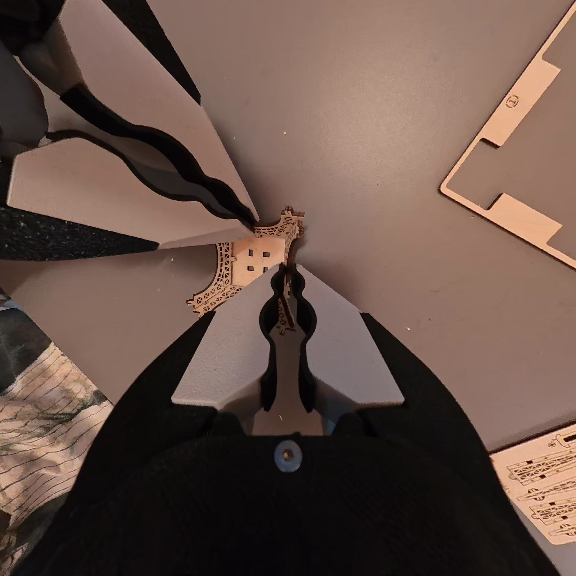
From where the picture was taken, pixel 478,345 is about 0.150 m away.
Seen from the camera, of pixel 181,376 and pixel 508,469 the further one is pixel 508,469.
The photo places pixel 53,320 at a depth of 0.229 m.
Relative to pixel 221,169, pixel 234,258 is further back by 0.056 m.
Taking depth into account, pixel 181,376 and pixel 508,469 are 0.231 m apart.
Pixel 58,126 lies at roughly 0.167 m from the camera.
The segment joining pixel 221,169 and pixel 478,345 has a length of 0.179 m.
